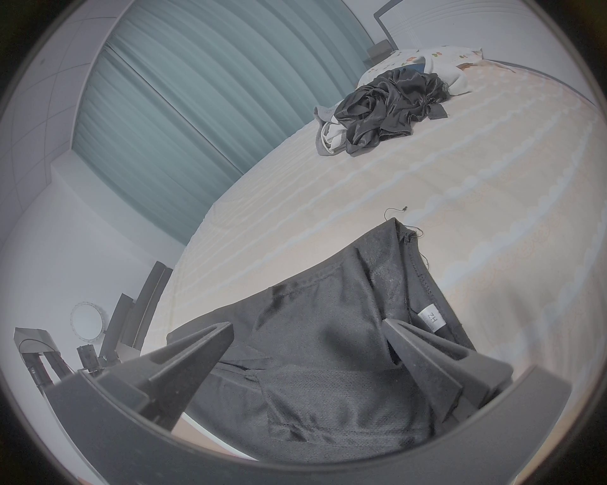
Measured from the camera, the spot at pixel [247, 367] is 16.5 cm away.
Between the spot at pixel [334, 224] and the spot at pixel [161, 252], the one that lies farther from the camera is the spot at pixel [161, 252].
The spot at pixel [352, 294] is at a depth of 14.1 cm.
